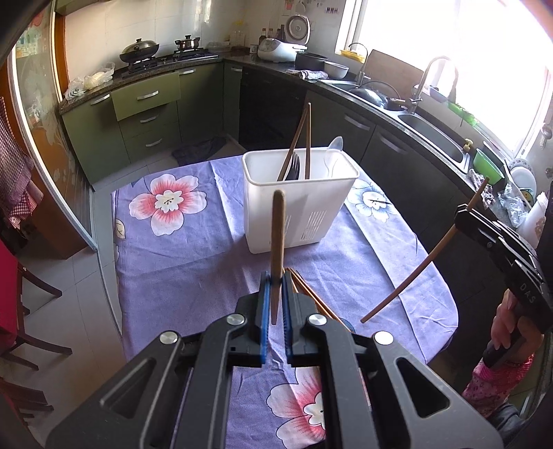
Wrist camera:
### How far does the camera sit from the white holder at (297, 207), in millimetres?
267 mm

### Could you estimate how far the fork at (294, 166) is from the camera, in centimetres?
27.1 cm

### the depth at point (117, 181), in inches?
53.8 in

